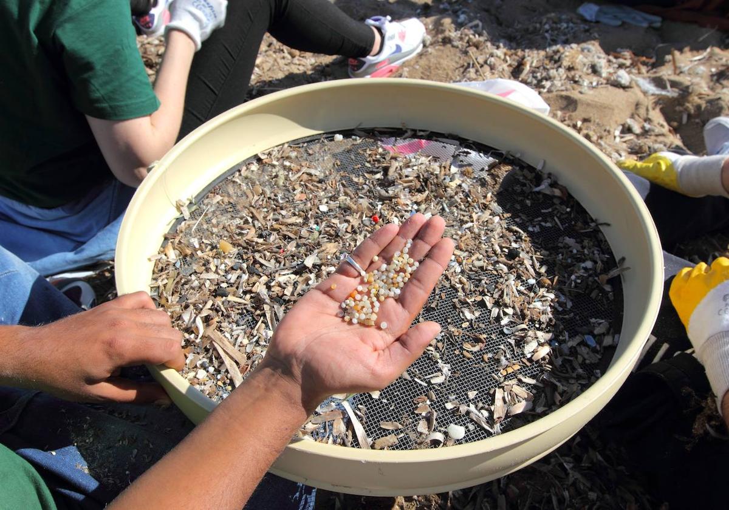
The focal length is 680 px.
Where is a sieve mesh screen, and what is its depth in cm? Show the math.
Position in the image: (447, 301)
Edges: (243, 163), (600, 374)
Size in pixels = √((600 - 243)² + (374 - 163)²) = 415 px
Actual size ≈ 48.0 cm
Distance from the camera = focal length × actual size / size in pixels = 680 × 48.0 / 415 = 78.7 cm
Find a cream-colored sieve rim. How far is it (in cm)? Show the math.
Position in the image: (509, 436)
Edges: (152, 173), (640, 352)
Size in pixels = √((640 - 152)² + (352 - 173)²) = 520 px
Actual size ≈ 51.9 cm
Distance from the camera = focal length × actual size / size in pixels = 680 × 51.9 / 520 = 67.9 cm
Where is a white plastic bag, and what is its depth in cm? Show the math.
Position in the image: (511, 92)
Edges: (455, 83), (548, 105)
Size in pixels = √((548 - 455)² + (105 - 83)²) = 96 px
Actual size ≈ 15.9 cm
Distance from the camera = focal length × actual size / size in pixels = 680 × 15.9 / 96 = 112.6 cm
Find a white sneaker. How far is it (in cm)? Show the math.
Position in the image: (391, 47)
Edges: (352, 77), (419, 20)
Size in pixels = √((419 - 352)² + (77 - 20)²) = 88 px
Actual size ≈ 16.8 cm
Distance from the camera = focal length × actual size / size in pixels = 680 × 16.8 / 88 = 129.8 cm
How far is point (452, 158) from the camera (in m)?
0.92
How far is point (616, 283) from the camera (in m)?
0.80
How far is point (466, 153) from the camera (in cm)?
92.0
